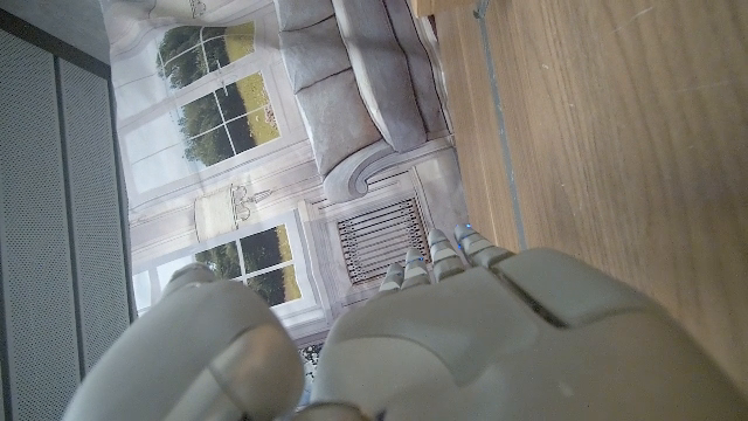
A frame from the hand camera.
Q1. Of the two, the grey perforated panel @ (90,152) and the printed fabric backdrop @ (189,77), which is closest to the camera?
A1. the printed fabric backdrop

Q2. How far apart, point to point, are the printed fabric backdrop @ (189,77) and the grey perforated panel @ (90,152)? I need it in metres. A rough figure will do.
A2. The distance is about 1.01 m.

